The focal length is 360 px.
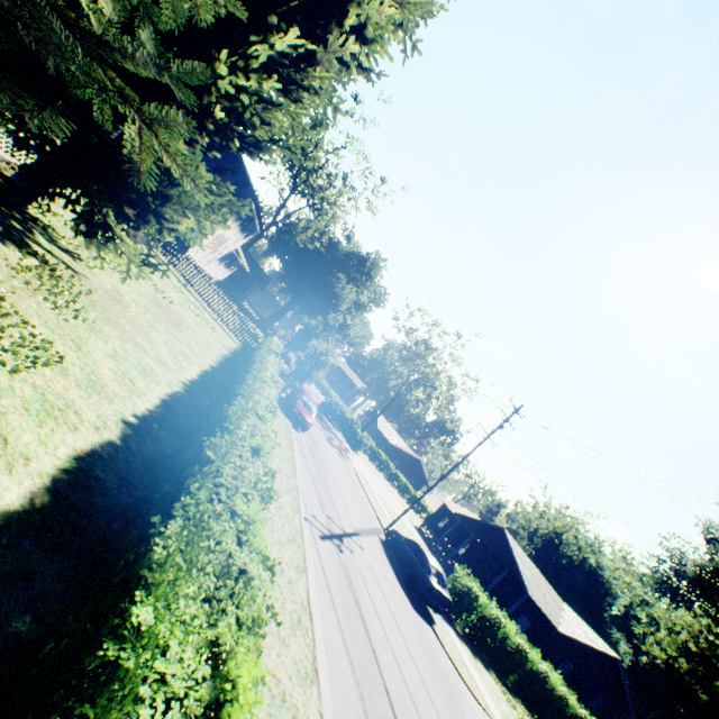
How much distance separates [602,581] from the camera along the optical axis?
54344 millimetres

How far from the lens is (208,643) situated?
2.64 m

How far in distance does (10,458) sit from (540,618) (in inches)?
1447

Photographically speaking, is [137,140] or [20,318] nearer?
[137,140]

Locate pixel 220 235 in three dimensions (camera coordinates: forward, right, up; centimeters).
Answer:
(3122, -1205, 1078)

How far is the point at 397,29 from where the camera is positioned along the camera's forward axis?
38.4ft

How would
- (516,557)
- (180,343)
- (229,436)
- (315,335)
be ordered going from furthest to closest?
(315,335)
(516,557)
(180,343)
(229,436)

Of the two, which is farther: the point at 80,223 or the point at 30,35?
the point at 80,223

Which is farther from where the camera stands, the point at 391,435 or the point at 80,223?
the point at 391,435

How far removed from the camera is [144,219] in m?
9.73

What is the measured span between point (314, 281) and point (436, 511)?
4261 centimetres

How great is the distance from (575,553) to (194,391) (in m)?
68.1

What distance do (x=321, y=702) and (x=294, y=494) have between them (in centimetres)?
662

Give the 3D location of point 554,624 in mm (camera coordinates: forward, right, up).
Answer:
(26297, 14258, -19353)

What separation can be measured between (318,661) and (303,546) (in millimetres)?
3266

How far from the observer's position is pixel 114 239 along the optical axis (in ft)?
32.6

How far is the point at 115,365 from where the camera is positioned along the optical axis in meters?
8.12

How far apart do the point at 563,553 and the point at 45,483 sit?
71766 millimetres

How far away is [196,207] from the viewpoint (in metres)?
10.0

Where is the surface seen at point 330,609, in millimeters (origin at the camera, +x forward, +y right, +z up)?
(8578, -684, -5964)

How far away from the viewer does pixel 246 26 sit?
28.1ft

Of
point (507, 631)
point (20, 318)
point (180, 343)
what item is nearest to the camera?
point (20, 318)

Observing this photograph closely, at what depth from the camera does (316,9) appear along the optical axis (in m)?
9.77
